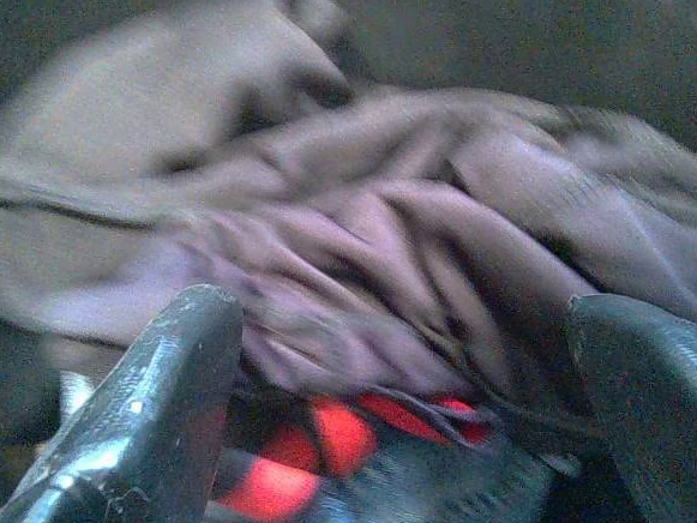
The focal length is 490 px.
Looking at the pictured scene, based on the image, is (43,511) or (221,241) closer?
(43,511)

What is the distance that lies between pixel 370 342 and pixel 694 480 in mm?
67

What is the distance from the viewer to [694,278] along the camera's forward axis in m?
0.10

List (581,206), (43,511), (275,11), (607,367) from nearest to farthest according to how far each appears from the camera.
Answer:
1. (43,511)
2. (607,367)
3. (581,206)
4. (275,11)

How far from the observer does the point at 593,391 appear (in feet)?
0.27

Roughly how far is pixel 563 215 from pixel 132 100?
10.9cm

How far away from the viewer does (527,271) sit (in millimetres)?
105

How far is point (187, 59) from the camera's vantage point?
0.475 ft

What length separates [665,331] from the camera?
68 millimetres

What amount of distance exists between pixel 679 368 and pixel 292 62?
0.13 meters

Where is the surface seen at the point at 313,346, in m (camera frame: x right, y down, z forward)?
(-0.008, 0.019, 0.112)

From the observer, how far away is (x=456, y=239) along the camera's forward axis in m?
0.11

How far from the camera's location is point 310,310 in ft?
0.38

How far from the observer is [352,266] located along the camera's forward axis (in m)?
0.12

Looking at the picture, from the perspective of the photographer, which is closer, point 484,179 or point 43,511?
point 43,511

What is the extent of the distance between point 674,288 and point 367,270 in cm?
6.5

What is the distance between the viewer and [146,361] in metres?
0.06

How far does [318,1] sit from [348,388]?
116 millimetres

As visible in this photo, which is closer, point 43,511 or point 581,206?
point 43,511

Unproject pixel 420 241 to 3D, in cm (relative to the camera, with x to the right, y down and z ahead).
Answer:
(1.8, -0.5, 11.9)

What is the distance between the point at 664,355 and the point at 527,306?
1.59 inches

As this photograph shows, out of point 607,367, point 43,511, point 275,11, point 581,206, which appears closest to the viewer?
point 43,511

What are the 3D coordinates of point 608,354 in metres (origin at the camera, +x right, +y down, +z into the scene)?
(0.043, 0.015, 0.079)
